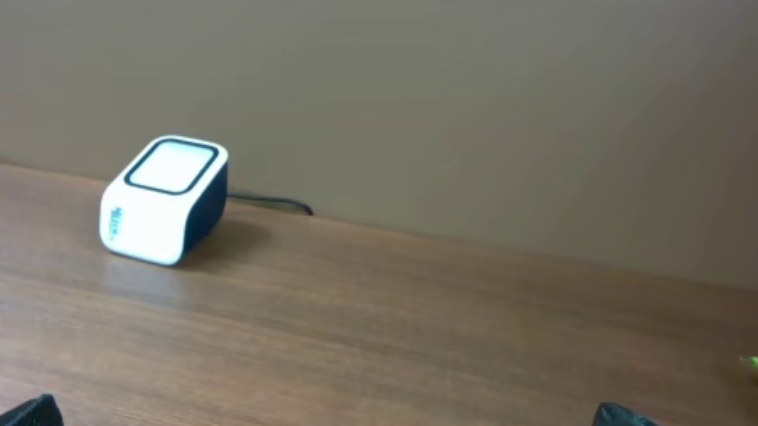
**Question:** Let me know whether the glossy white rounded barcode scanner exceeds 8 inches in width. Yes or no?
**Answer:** no

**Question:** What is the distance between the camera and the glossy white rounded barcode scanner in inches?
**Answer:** around 19.6 inches

